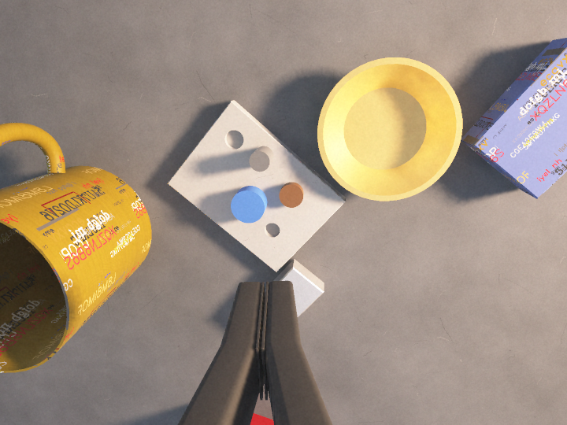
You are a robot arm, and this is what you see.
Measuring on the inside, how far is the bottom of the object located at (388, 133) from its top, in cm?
1.5

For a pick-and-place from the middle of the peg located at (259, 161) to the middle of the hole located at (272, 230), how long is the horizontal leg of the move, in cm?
5.0

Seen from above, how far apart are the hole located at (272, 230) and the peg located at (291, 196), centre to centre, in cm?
2.9

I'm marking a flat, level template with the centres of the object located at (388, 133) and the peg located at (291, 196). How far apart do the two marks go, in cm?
6.9

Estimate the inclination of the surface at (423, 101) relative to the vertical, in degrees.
42

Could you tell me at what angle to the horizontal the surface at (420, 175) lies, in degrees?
51

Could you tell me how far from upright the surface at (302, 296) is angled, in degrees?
90

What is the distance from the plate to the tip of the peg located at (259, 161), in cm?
1.9

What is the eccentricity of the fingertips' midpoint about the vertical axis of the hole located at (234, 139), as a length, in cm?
5.5

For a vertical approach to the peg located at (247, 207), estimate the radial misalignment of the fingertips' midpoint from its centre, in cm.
2.7

